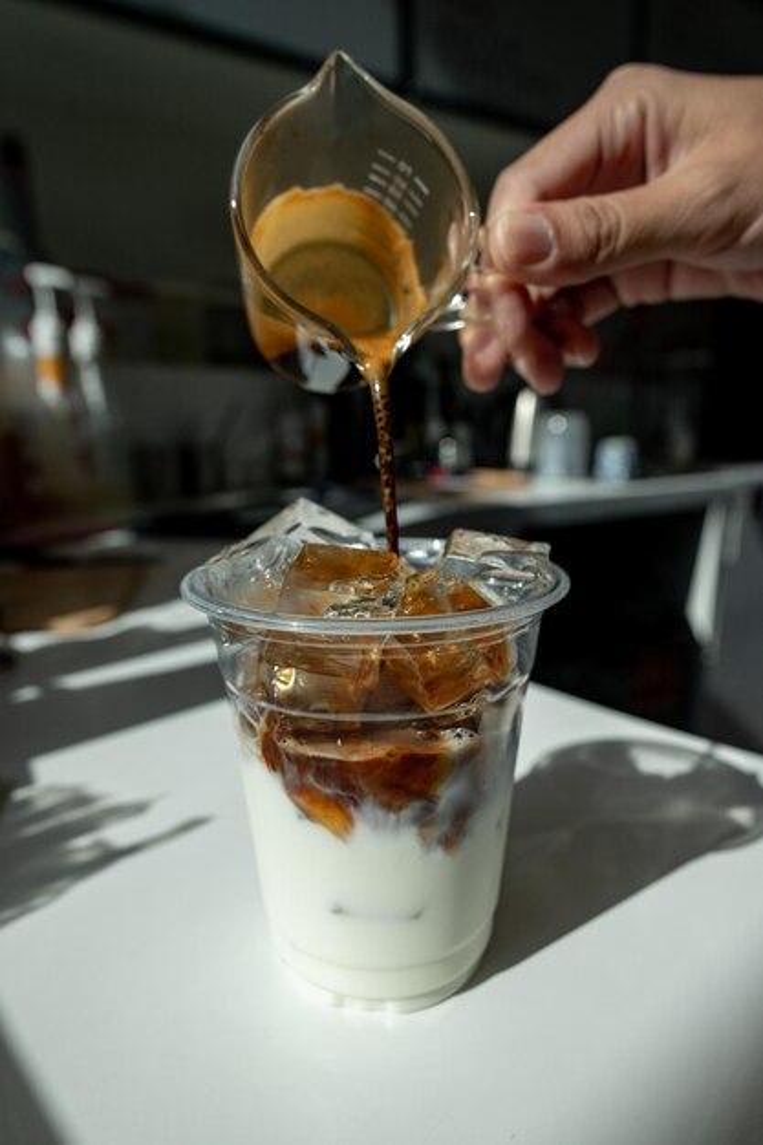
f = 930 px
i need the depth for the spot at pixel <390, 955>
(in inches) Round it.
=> Approximately 10 inches
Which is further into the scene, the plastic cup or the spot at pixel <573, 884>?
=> The spot at pixel <573, 884>
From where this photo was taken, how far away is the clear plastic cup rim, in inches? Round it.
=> Approximately 9 inches
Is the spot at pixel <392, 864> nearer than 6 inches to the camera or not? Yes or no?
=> No
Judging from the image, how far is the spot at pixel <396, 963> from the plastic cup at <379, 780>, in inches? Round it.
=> Approximately 2 inches
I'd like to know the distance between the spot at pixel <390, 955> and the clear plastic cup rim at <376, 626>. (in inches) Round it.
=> Approximately 4 inches
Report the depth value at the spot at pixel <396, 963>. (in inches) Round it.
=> Approximately 10 inches
